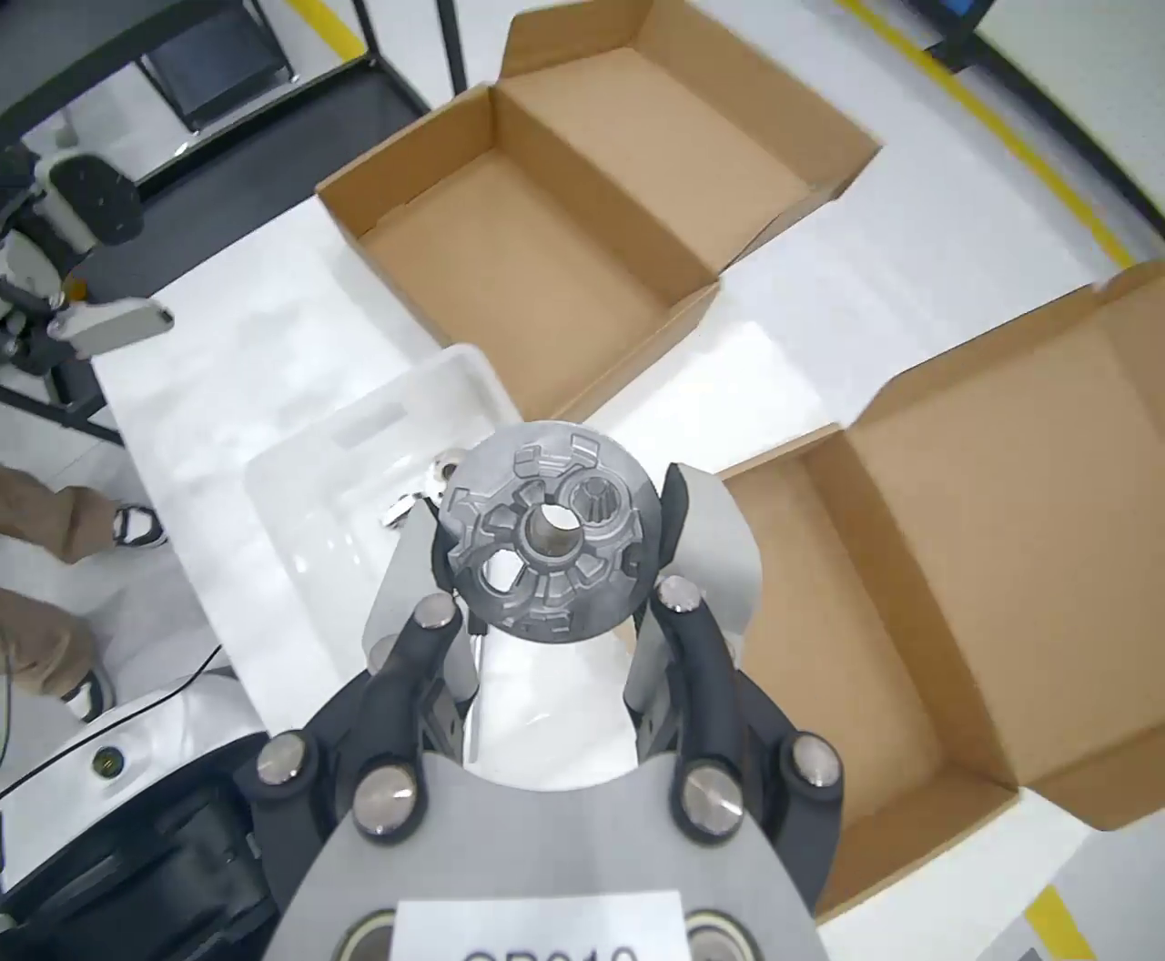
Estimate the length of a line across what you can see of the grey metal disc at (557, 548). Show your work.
True size ≈ 5.9 cm
Edges: (529, 423), (578, 640)
Apparent size = sqrt((578 - 529)^2 + (640 - 423)^2) = 222 px
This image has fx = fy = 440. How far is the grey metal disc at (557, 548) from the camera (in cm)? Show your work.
Distance = focal length * true size / apparent size = 440 * 5.9 / 222 = 11.7 cm
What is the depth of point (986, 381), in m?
0.315
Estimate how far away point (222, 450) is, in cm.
40.2
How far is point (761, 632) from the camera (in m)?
0.377
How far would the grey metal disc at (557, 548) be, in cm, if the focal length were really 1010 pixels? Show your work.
Distance = focal length * true size / apparent size = 1010 * 5.9 / 222 = 26.8 cm
